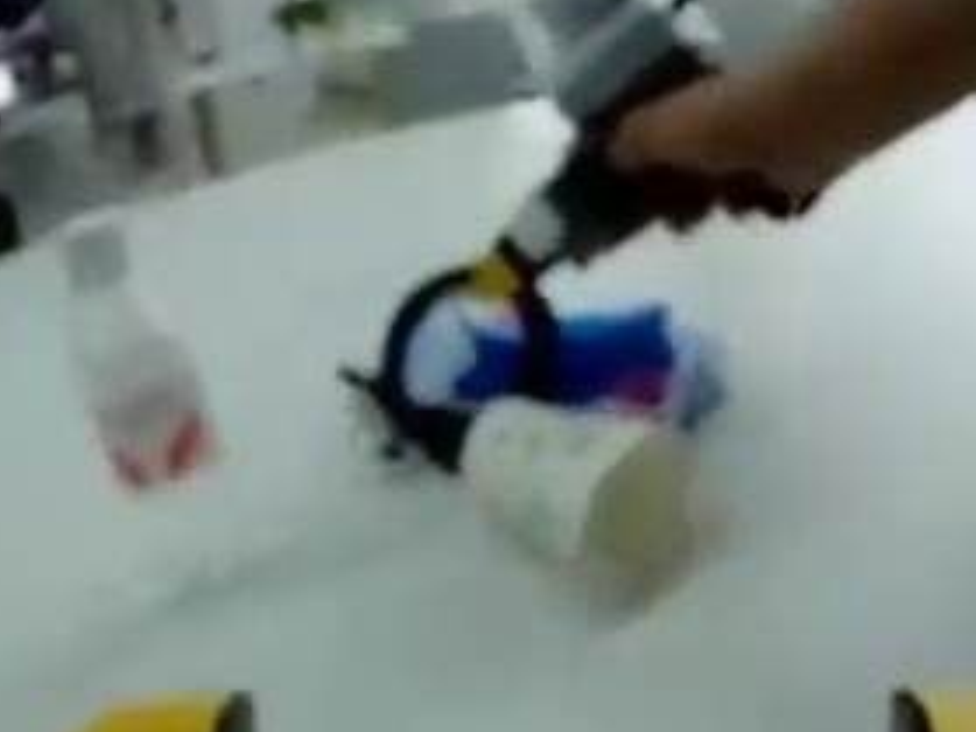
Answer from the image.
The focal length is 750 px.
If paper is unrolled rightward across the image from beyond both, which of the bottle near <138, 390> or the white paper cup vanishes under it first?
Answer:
the bottle
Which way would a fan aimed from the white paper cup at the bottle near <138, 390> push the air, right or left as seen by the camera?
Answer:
left
